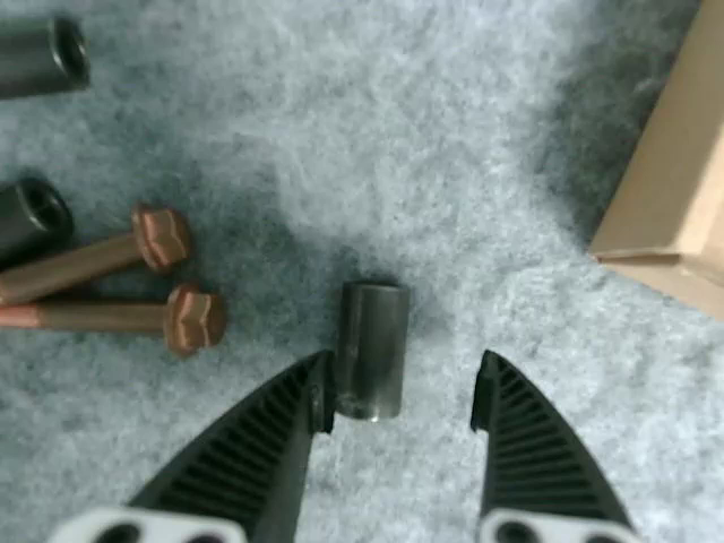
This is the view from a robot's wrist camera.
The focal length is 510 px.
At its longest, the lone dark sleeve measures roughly 34 mm.
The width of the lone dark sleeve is 17 mm.
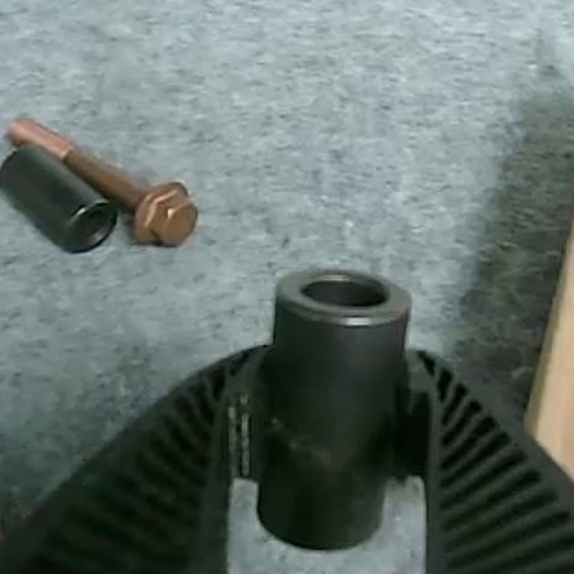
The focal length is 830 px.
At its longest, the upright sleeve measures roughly 41 mm.
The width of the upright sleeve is 22 mm.
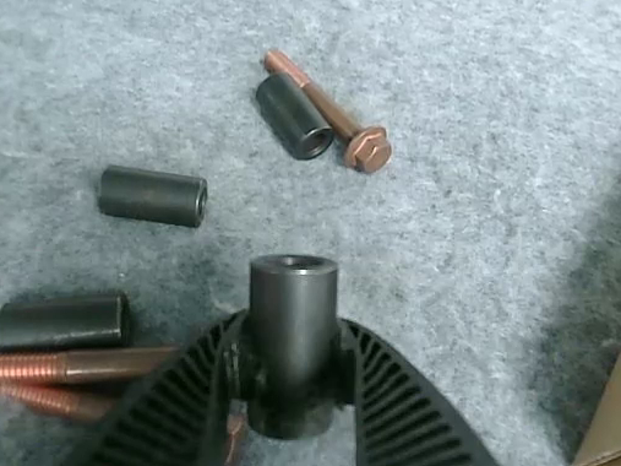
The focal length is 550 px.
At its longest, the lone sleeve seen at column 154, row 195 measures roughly 35 mm.
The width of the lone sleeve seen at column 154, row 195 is 17 mm.
